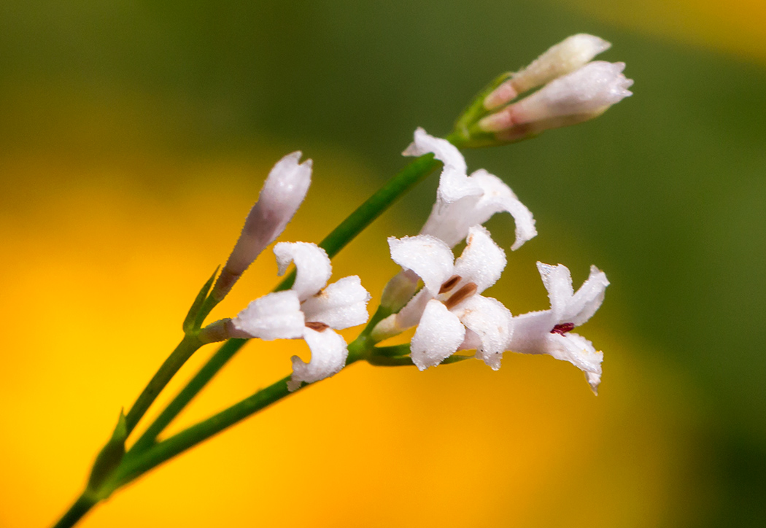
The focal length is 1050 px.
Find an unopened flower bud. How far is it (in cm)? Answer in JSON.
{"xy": [563, 102], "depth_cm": 3.4}
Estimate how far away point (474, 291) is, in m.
0.03
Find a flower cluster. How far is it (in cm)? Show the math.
Location: (429, 251)
Endpoints: (202, 340), (631, 83)
Size in the image = √((631 - 202)² + (340 - 83)²) = 500 px
Physical size ≈ 1.4 cm
Distance = focal length · physical size / size in the image = 1050 · 1.4 / 500 = 2.9 cm
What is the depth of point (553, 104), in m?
0.03
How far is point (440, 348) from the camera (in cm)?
2.8
